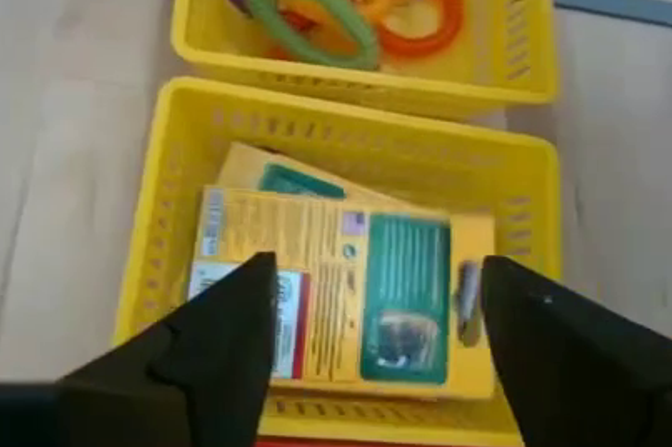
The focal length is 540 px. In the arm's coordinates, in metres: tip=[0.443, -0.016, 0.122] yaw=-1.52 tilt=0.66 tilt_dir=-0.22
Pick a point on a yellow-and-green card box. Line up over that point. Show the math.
Yellow-and-green card box: at (347, 291)
Going straight down, the gripper lands at: (305, 302)
Error right in the picture ≈ 0.015 m
Error up in the picture ≈ 0.004 m
Picture right, in the arm's axes = (cos(yaw), sin(yaw)) = (cos(-1.52), sin(-1.52)) = (0.051, -0.999)
Picture up, in the arm's axes = (-sin(yaw), cos(yaw)) = (0.999, 0.051)
Move = error right × picture right + error up × picture up = 0.015 × (0.051, -0.999) + 0.004 × (0.999, 0.051) = (0.005, -0.015) m
Goal = tip + move = (0.443, -0.016) + (0.005, -0.015) = (0.448, -0.031) m
Distance to move = √(0.005² + (-0.015)²) = 0.016 m
Lined up already (within 0.02 m)? 0.016 < 0.02, so yes
